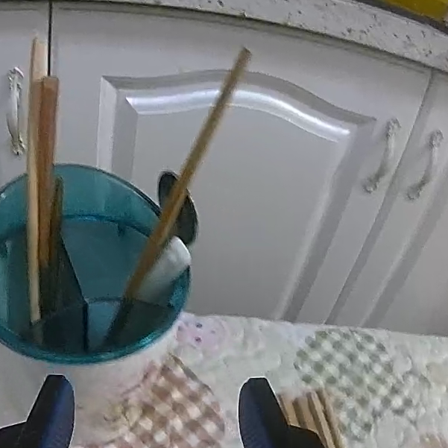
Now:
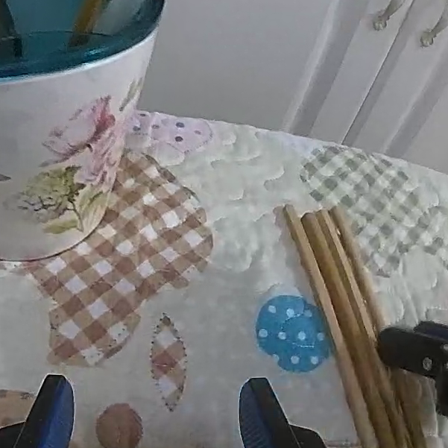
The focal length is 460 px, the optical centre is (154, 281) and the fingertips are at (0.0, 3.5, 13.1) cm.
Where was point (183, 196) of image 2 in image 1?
[202, 391]
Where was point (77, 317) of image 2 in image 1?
out of view
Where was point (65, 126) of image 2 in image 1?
[125, 381]
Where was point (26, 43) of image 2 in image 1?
[90, 314]
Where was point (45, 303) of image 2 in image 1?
out of view
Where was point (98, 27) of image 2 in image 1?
[141, 296]
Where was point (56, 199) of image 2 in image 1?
[114, 415]
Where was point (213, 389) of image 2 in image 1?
out of view
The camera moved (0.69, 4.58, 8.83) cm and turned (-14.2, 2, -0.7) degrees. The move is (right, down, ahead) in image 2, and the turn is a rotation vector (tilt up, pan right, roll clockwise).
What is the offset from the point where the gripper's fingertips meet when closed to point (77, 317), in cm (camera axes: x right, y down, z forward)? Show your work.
In image 1: out of view, so can't triangulate
Estimated depth: about 20.7 cm
Right of the camera = (x - centre x) * depth / focal length = (77 - 154) * 20.7 / 460 = -3.5 cm
Down from the camera = (y - centre y) * depth / focal length = (317 - 281) * 20.7 / 460 = 1.6 cm
Offset = (right, down, depth) - fingertips = (-3.5, 1.6, 20.7) - (0.0, 3.5, 13.1) = (-3.5, -1.9, 7.6) cm
Is that point where the fingertips would close? no
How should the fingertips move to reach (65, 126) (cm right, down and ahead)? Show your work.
In image 1: (125, 381)
Lens distortion: too large to triangulate
Estimated depth: about 15.0 cm
Right of the camera: about -3.0 cm
Down from the camera: about -5.3 cm
Offset = (right, down, depth) - fingertips = (-3.0, -5.3, 15.0) - (0.0, 3.5, 13.1) = (-3.0, -8.8, 1.9) cm
Is that point where the fingertips would close? no
